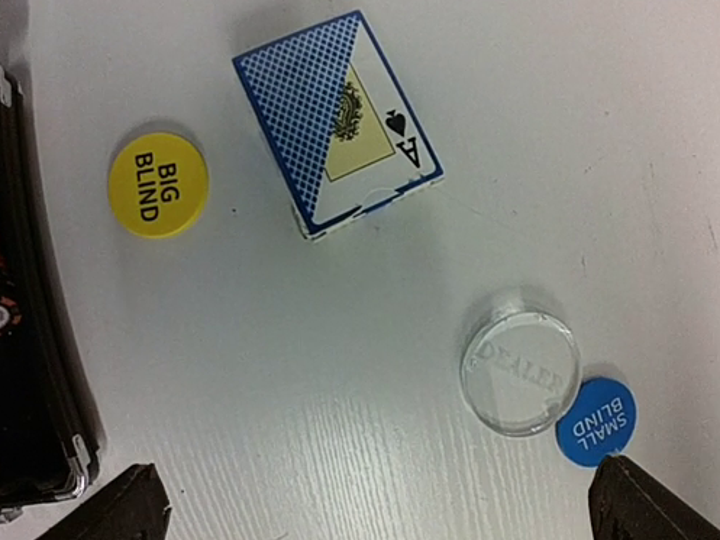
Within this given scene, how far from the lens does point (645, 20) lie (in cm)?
25.2

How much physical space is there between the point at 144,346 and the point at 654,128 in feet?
0.989

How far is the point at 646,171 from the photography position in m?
0.248

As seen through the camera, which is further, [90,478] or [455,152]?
[455,152]

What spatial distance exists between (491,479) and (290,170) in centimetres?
18.2

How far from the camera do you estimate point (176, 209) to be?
0.715ft

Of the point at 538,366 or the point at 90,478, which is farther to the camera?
the point at 538,366

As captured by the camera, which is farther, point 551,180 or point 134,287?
point 551,180

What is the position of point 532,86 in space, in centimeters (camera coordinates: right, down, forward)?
(9.2, -9.8, 24.2)

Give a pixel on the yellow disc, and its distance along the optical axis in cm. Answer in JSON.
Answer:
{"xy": [158, 184], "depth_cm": 21.7}

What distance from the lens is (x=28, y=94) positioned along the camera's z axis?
21.4cm

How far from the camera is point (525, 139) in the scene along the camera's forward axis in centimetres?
24.0

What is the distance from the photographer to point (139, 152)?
216 millimetres

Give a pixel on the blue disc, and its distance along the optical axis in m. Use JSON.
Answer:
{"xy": [596, 422], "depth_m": 0.237}

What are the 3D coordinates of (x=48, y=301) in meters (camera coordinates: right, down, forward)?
(-0.143, 0.016, 0.199)

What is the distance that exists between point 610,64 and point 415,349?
198 mm

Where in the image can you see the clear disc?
(520,372)

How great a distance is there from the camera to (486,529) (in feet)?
0.772

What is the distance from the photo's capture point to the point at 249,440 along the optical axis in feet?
0.735

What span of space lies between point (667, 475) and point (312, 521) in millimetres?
211
